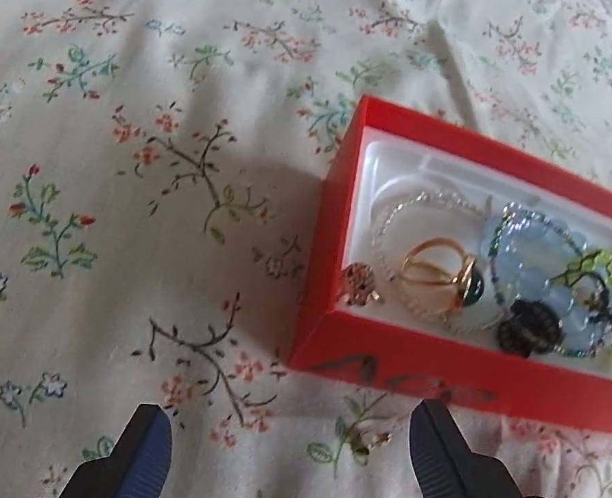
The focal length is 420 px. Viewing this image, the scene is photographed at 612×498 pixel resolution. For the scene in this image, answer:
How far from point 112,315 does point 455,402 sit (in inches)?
5.34

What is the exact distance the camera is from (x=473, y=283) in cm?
16.4

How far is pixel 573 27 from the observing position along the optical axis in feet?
1.212

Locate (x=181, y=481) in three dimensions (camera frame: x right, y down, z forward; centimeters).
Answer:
(-4.1, 7.7, 15.0)

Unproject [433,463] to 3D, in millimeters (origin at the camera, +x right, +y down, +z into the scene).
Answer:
(27, 45, 96)

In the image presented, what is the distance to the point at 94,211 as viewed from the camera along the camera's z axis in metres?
0.184

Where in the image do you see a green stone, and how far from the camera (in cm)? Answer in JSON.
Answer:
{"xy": [472, 288], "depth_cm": 16.4}

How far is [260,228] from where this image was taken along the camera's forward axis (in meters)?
0.204

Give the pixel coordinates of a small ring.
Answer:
[361,282]

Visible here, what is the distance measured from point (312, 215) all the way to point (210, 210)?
0.148 ft

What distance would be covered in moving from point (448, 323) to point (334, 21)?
23.7 centimetres

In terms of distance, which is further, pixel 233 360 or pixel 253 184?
pixel 253 184

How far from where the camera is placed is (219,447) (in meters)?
0.158

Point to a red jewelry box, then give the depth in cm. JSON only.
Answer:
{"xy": [493, 395], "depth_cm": 17.4}

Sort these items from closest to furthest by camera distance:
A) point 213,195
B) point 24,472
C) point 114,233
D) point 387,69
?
point 24,472 → point 114,233 → point 213,195 → point 387,69

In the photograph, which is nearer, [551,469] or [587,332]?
[587,332]

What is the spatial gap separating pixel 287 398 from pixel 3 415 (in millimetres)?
102

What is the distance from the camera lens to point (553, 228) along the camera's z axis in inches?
7.52

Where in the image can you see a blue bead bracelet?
(541, 265)

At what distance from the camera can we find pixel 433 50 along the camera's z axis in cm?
32.6

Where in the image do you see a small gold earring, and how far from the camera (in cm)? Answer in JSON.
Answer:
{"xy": [370, 440], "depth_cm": 17.5}

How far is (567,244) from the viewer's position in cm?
18.8
